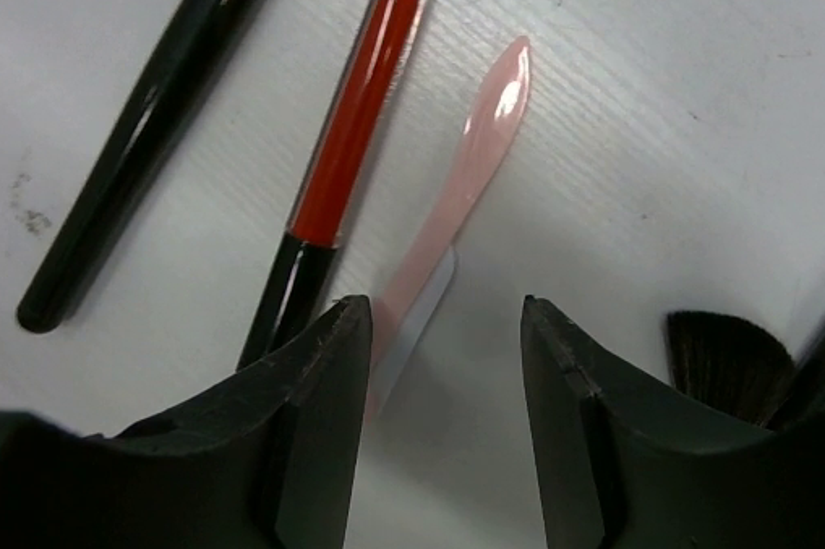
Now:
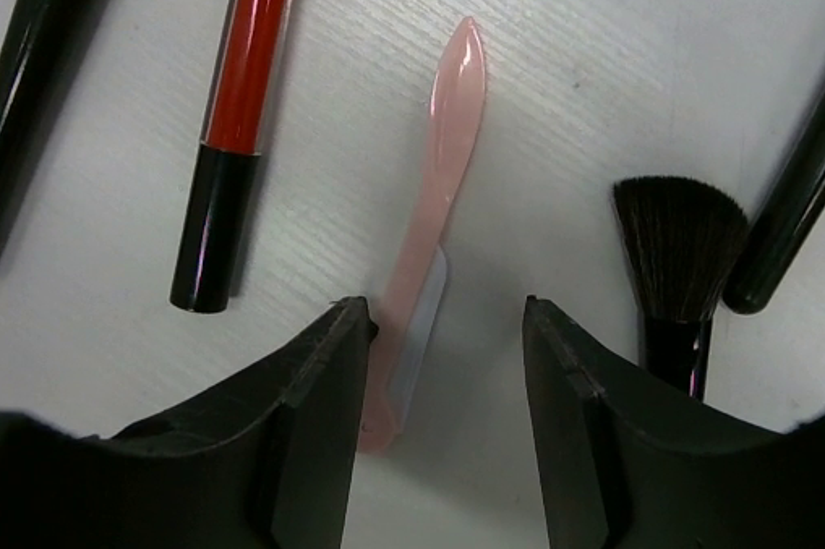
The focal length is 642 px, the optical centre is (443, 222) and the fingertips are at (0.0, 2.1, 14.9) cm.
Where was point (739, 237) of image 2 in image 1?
[786, 383]
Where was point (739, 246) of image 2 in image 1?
[785, 392]
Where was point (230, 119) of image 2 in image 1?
[317, 212]
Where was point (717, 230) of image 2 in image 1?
[765, 376]
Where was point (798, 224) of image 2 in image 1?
out of view
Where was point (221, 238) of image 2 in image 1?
[292, 317]
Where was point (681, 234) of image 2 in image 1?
[730, 374]
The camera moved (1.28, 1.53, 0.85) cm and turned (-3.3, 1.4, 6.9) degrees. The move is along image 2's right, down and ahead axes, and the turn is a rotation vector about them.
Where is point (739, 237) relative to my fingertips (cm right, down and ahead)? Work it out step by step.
Same point in image 1: (786, 383)
Lens distortion: small
Corrected for the turn = (786, 383) rotated by (3.3, -1.4, -6.9) degrees = (777, 302)
Shift in y = 302 - 237 = 65 px
Pixels from centre = 302 - 222 = 80 px
Depth = (focal length * move down - pixels from centre * move ahead) / shift = (642 * 1.53 - 80 * 0.85) / 65 = (982.26 - 68) / 65 = 914.26 / 65 = 14.1 cm
Right of the camera = (x - centre x) * depth / focal length = (739 - 443) * 14.1 / 642 = 6.5 cm
Down from the camera = (y - centre y) * depth / focal length = (237 - 222) * 14.1 / 642 = 0.3 cm
From the fingertips = (right, down, depth) - fingertips = (6.5, 0.3, 14.1) - (0.0, 2.1, 14.9) = (6.5, -1.8, -0.8) cm
Between the fingers? no
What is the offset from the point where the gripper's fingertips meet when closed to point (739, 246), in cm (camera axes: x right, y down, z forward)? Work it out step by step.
Same point in image 1: (785, 392)
Lens distortion: small
Corrected for the turn = (785, 392) rotated by (3.3, -1.4, -6.9) degrees = (777, 311)
Shift in y = 311 - 246 = 65 px
Pixels from centre = 311 - 222 = 89 px
Depth = (focal length * move down - pixels from centre * move ahead) / shift = (642 * 1.53 - 89 * 0.85) / 65 = (982.26 - 75.65) / 65 = 906.61 / 65 = 13.9 cm
Right of the camera = (x - centre x) * depth / focal length = (739 - 443) * 13.9 / 642 = 6.4 cm
Down from the camera = (y - centre y) * depth / focal length = (246 - 222) * 13.9 / 642 = 0.5 cm
From the fingertips = (right, down, depth) - fingertips = (6.4, 0.5, 13.9) - (0.0, 2.1, 14.9) = (6.4, -1.6, -1.0) cm
Between the fingers? no
